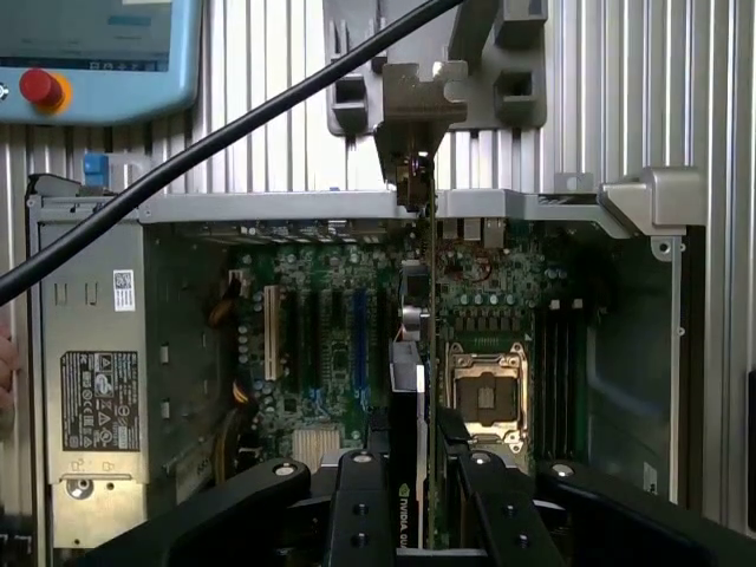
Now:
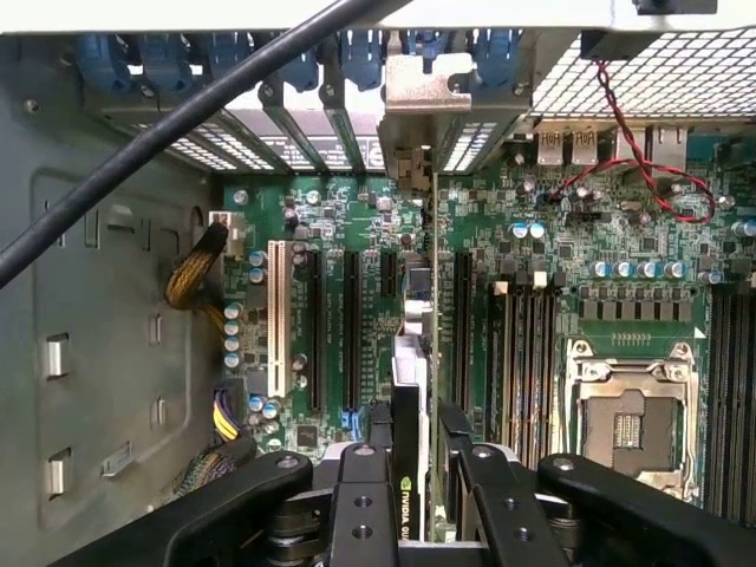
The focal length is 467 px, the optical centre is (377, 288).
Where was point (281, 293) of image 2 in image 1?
[273, 317]
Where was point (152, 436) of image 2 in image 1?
[202, 399]
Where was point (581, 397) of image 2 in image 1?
[456, 377]
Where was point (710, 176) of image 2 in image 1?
[531, 242]
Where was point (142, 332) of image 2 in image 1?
[195, 342]
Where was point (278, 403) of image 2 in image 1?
[271, 384]
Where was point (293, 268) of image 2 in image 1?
[280, 302]
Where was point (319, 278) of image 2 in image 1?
[296, 307]
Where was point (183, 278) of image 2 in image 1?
[218, 311]
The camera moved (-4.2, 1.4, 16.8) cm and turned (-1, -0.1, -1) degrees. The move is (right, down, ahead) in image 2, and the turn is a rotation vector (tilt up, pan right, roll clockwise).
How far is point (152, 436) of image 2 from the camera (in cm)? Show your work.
Same point in image 1: (202, 399)
Lens distortion: small
Without the rotation = (202, 399) rotated by (1, 0.1, 1) degrees = (202, 387)
Shift in x = 202 - 152 = 50 px
Pixels from centre = 202 - 377 = -175 px
Depth = (focal length * move right - pixels from centre * move ahead) / shift = (467 * (-4.2) - (-175) * 16.8) / 50 = (-1961.4 - (-2940)) / 50 = 978.6 / 50 = 19.6 cm
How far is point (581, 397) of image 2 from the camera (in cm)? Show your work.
Same point in image 1: (456, 377)
Lens distortion: small
Without the rotation = (456, 377) rotated by (1, 0.1, 1) degrees = (455, 370)
Shift in x = 455 - 581 = -126 px
Pixels from centre = 455 - 377 = 78 px
Depth = (focal length * move right - pixels from centre * move ahead) / shift = (467 * (-4.2) - 78 * 16.8) / (-126) = (-1961.4 - 1310.4) / (-126) = -3271.8 / (-126) = 26.0 cm
